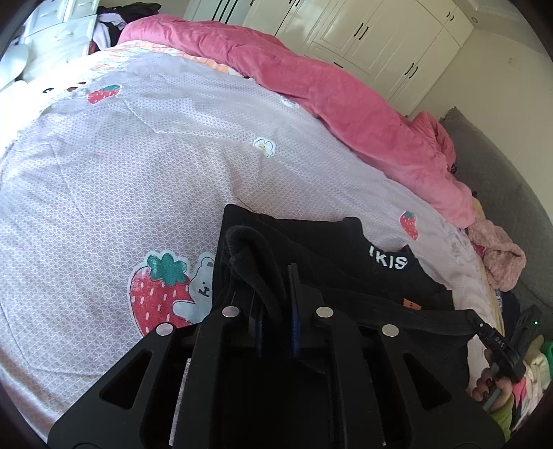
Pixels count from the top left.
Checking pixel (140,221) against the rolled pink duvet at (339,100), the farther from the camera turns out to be the rolled pink duvet at (339,100).
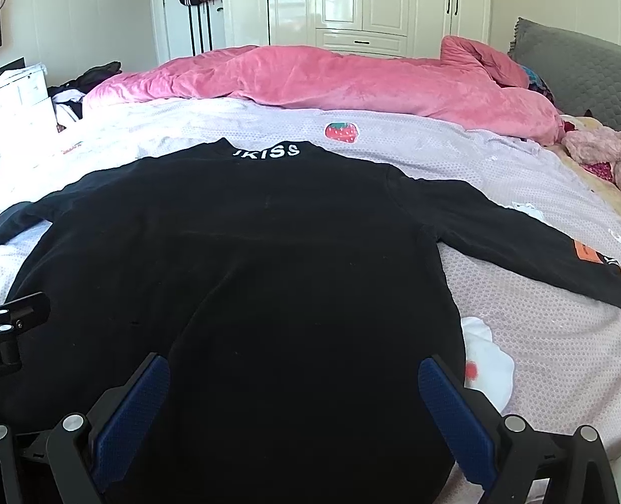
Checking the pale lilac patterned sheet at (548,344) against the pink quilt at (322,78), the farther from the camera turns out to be the pink quilt.
